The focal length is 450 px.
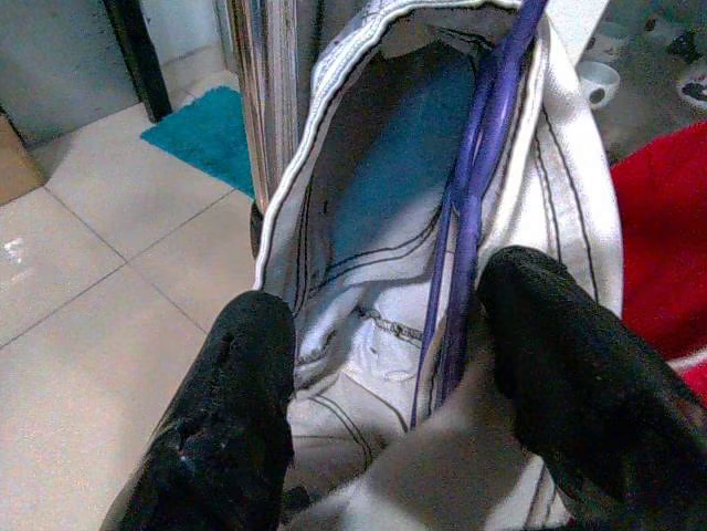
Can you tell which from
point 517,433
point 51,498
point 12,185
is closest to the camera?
point 517,433

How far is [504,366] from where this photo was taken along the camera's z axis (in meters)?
0.085

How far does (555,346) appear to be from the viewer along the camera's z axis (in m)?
0.071

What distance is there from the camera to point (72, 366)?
898mm

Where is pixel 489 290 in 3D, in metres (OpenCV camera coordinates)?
(0.028, 0.006, 0.093)

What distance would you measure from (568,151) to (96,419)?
98.2 centimetres

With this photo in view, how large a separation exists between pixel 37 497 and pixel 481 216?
984mm

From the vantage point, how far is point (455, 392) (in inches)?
3.59

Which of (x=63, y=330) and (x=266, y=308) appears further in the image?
(x=63, y=330)

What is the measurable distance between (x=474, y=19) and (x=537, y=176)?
37 mm

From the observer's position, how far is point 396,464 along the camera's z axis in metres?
0.085

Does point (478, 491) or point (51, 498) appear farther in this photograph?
point (51, 498)

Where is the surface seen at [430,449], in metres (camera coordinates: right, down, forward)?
(0.014, 0.036, 0.085)

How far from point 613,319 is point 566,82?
53mm

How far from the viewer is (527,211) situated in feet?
0.337

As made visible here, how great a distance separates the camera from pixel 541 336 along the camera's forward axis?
0.074 m

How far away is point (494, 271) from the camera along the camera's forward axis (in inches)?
3.65
